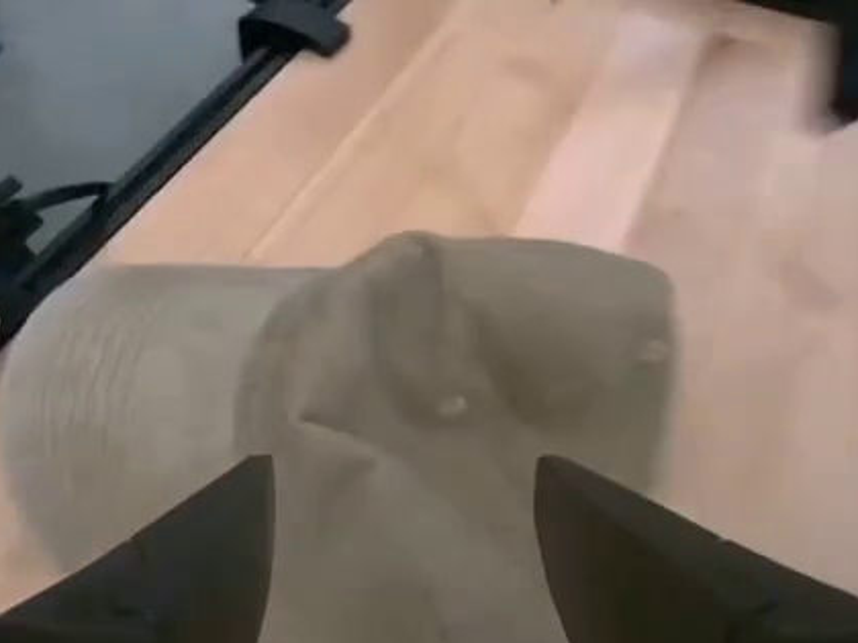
Projected onto the approach axis, the distance from the fingertips to the beige hat comes to 0.090 m.
The side-to-side move that centers the gripper on the beige hat is 0.016 m to the right.
